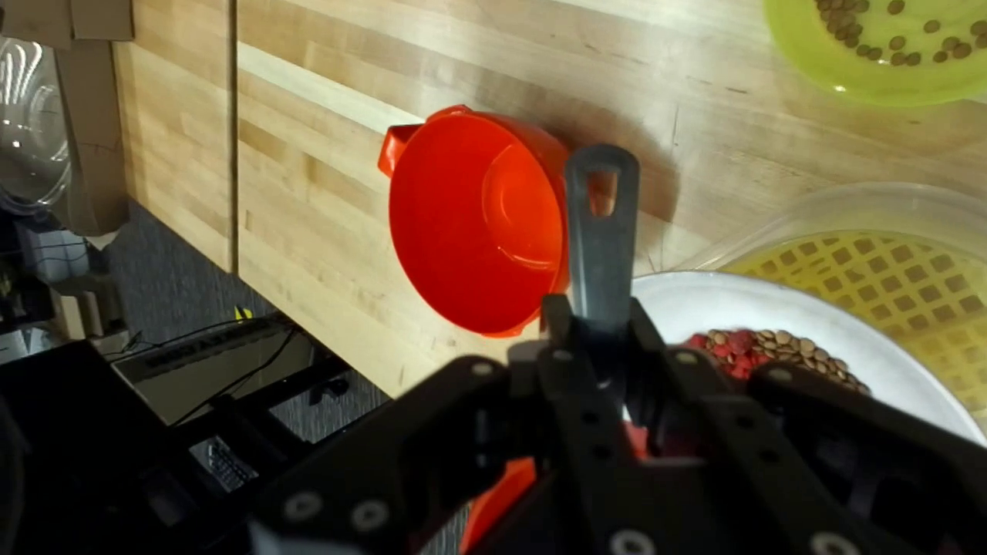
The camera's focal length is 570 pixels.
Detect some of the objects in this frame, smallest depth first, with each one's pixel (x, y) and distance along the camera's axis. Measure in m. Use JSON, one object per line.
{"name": "white bowl", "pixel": [680, 305], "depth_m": 0.236}
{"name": "yellow green bowl", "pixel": [798, 28], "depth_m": 0.263}
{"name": "clear plastic container", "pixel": [908, 260], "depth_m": 0.263}
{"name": "red plastic bowl", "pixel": [476, 200], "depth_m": 0.421}
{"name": "cardboard box", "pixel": [79, 33], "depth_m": 0.664}
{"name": "clear plastic container", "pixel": [35, 168], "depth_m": 0.798}

